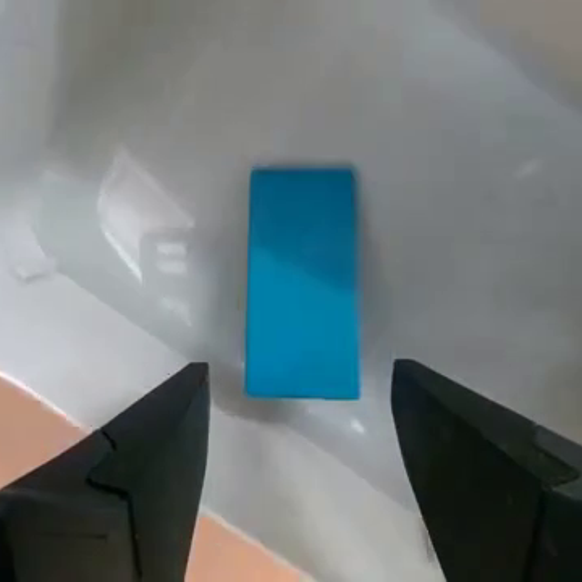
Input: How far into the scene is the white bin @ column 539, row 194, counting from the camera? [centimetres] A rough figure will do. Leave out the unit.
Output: 15
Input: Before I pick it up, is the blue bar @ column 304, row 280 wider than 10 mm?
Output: yes
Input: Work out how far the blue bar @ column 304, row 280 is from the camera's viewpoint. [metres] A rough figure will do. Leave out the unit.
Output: 0.14
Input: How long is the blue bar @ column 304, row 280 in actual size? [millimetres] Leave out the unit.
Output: 62
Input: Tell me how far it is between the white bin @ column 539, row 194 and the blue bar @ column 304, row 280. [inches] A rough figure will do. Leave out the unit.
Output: 3
